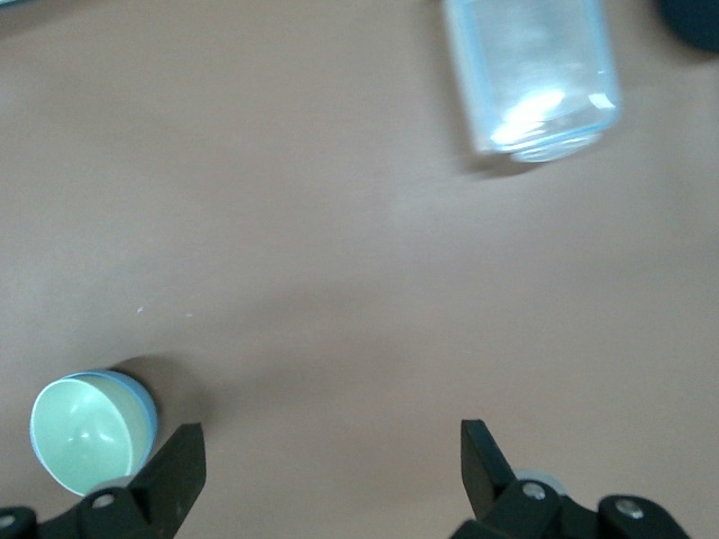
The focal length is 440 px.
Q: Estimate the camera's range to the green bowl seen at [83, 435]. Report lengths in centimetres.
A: Around 48.5cm.
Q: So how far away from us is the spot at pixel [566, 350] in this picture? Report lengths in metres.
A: About 0.516m.
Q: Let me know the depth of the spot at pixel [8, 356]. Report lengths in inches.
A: About 20.9in.
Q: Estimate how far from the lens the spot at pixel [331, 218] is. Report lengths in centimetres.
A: Approximately 51.0cm.
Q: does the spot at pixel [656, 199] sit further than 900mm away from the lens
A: No
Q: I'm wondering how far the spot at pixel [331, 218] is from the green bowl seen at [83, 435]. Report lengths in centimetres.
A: approx 37.3cm
